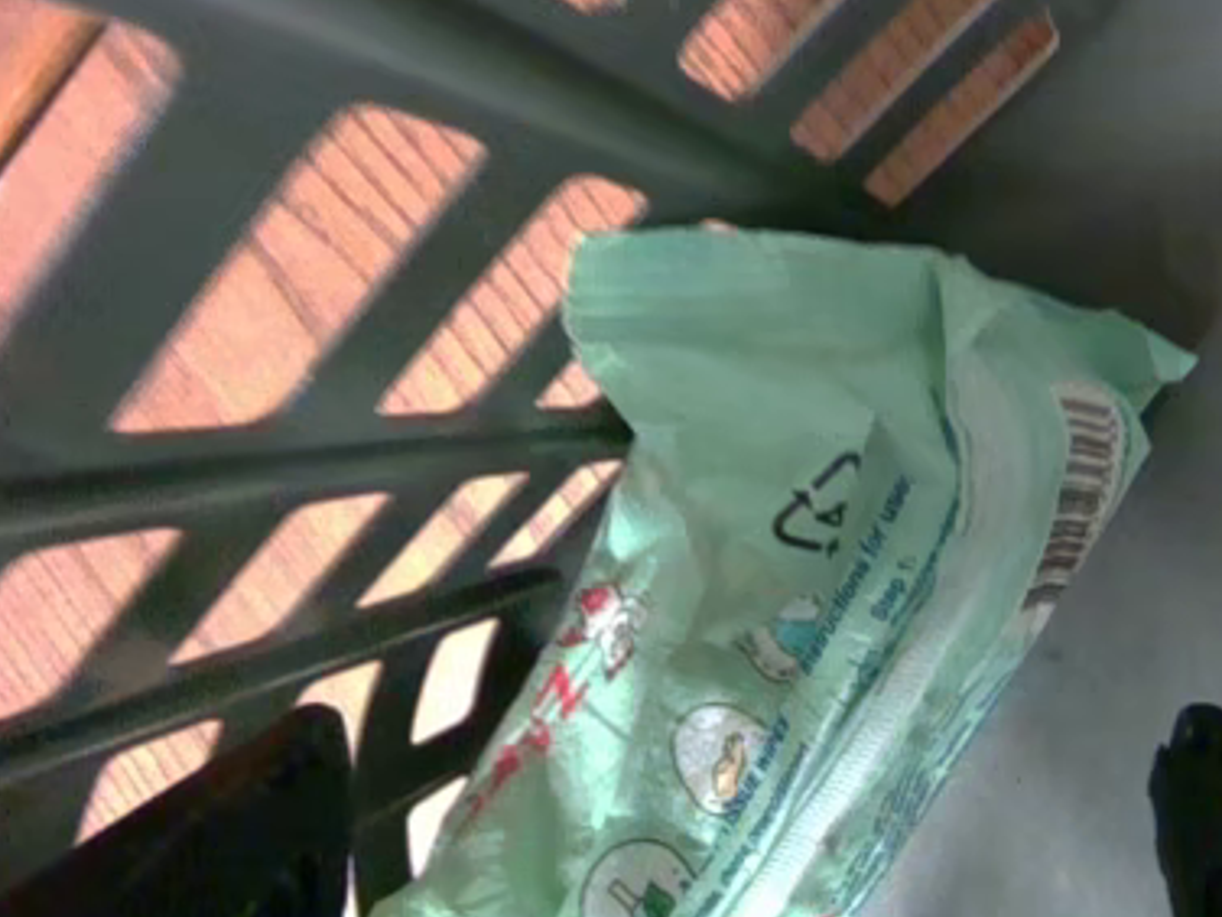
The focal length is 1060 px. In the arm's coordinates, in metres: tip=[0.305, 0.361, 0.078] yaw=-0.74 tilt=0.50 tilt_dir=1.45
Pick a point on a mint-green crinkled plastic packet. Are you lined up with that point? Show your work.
Mint-green crinkled plastic packet: at (879, 408)
Spot straight below the gripper: (761, 736)
Error right in the picture ≈ 0.012 m
Error up in the picture ≈ 0.033 m
Picture right, in the arm's axes = (cos(yaw), sin(yaw)) = (cos(-0.74), sin(-0.74)) = (0.738, -0.674)
Picture up, in the arm's axes = (-sin(yaw), cos(yaw)) = (0.674, 0.738)
Move = error right × picture right + error up × picture up = 0.012 × (0.738, -0.674) + 0.033 × (0.674, 0.738) = (0.031, 0.016) m
Target = tip + move = (0.305, 0.361) + (0.031, 0.016) = (0.336, 0.377) m
Length of the move = √(0.031² + 0.016²) = 0.035 m
Lined up (within 0.02 m)? 0.035 ≥ 0.02, so no
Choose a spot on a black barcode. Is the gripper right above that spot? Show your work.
Black barcode: at (1087, 492)
Spot straight below the gripper: (761, 736)
Error right in the picture ≈ 0.030 m
Error up in the picture ≈ 0.022 m
Picture right, in the arm's axes = (cos(yaw), sin(yaw)) = (cos(-0.74), sin(-0.74)) = (0.738, -0.674)
Picture up, in the arm's axes = (-sin(yaw), cos(yaw)) = (0.674, 0.738)
Move = error right × picture right + error up × picture up = 0.030 × (0.738, -0.674) + 0.022 × (0.674, 0.738) = (0.037, -0.004) m
Target = tip + move = (0.305, 0.361) + (0.037, -0.004) = (0.342, 0.357) m
Length of the move = √(0.037² + (-0.004)²) = 0.037 m
Lined up (within 0.02 m)? 0.037 ≥ 0.02, so no
